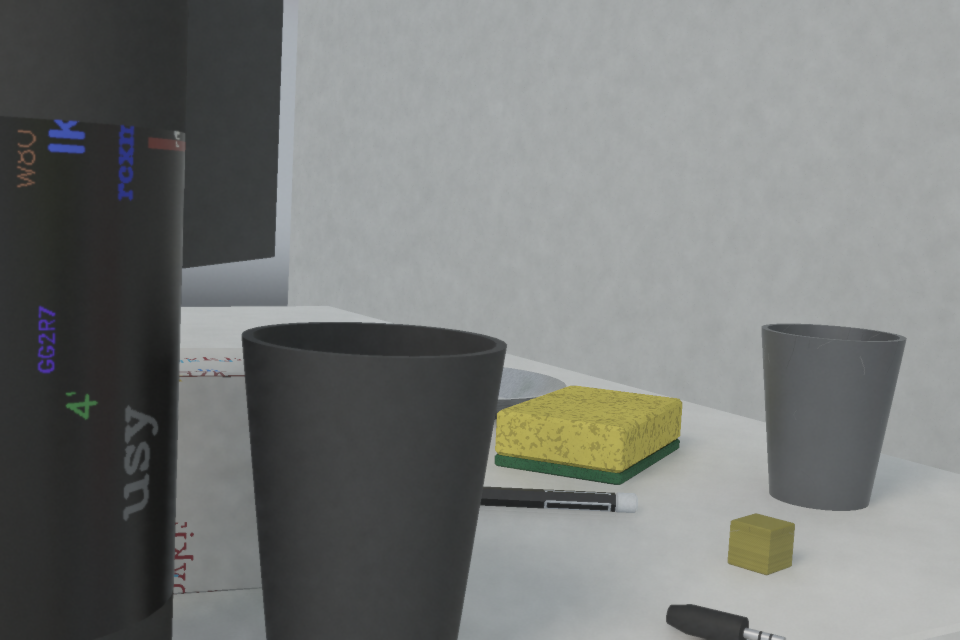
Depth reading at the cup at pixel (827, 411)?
56.9 cm
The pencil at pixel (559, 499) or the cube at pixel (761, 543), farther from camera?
The pencil
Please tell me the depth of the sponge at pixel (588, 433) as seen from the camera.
61.1 cm
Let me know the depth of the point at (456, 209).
454.8 cm
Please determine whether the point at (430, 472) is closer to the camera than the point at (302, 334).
Yes
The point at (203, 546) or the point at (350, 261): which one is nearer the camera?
The point at (203, 546)
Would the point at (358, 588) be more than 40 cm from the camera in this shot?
No
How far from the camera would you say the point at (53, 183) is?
25.3 cm
